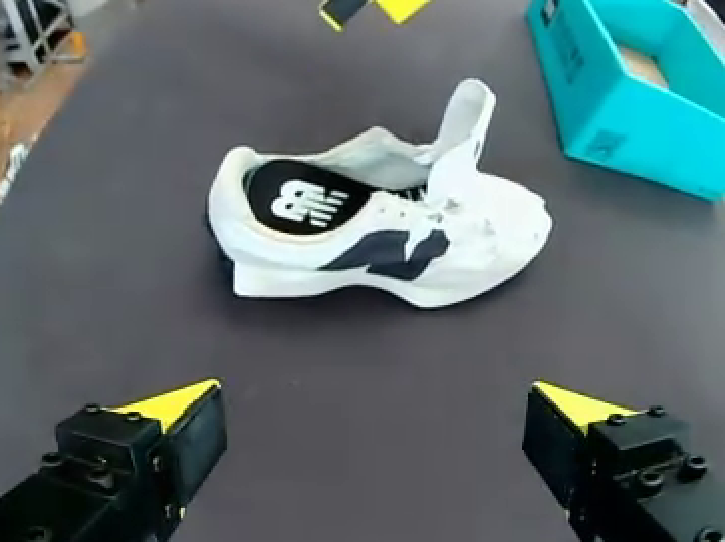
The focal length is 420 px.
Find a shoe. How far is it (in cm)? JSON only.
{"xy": [378, 215], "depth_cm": 27.2}
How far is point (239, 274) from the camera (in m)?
0.317
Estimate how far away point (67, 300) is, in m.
0.305
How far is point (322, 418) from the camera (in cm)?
30.0
